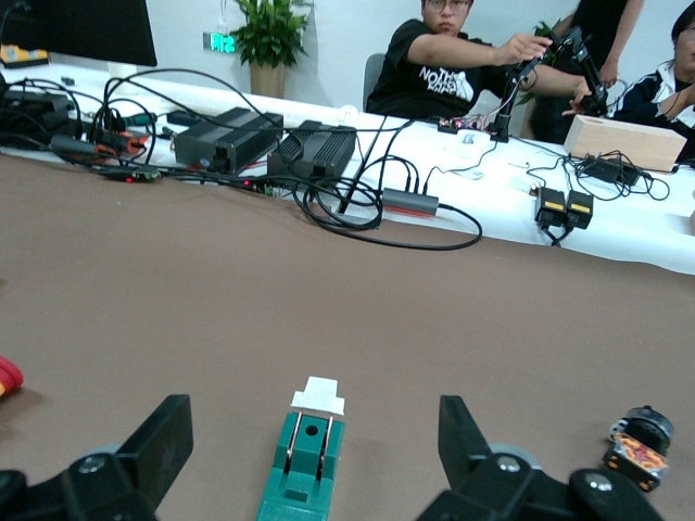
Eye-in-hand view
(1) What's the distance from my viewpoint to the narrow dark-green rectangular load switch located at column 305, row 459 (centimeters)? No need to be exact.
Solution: 28
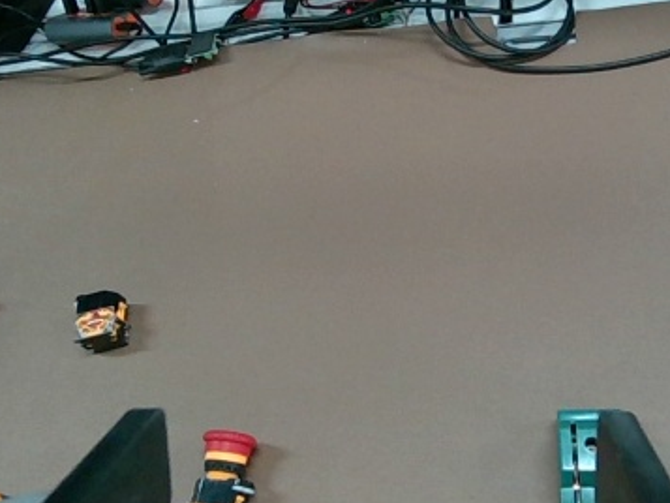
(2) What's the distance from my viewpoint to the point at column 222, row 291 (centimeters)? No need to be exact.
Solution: 65
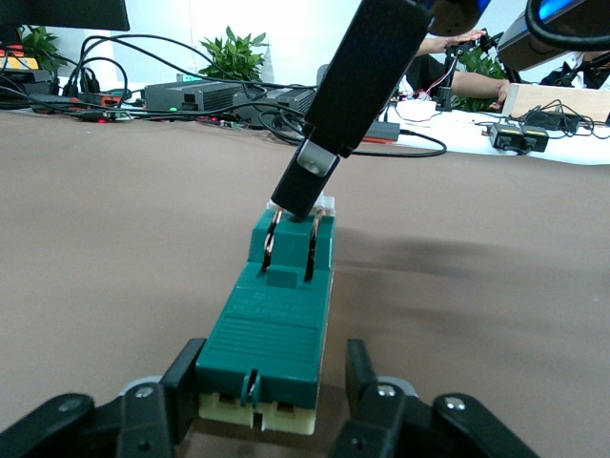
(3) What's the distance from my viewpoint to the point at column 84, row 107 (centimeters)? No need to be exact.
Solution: 67
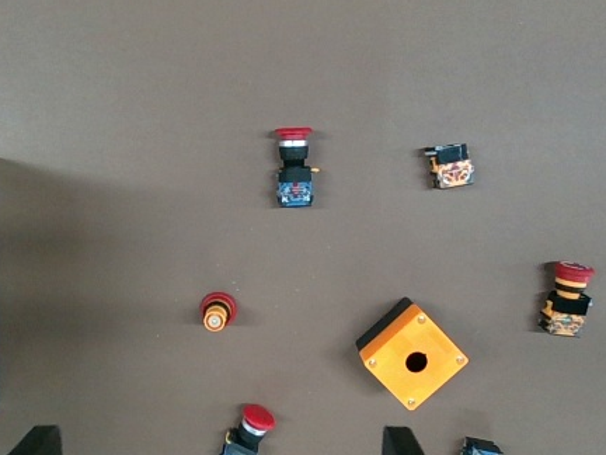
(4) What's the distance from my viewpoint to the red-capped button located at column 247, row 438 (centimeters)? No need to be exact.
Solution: 57
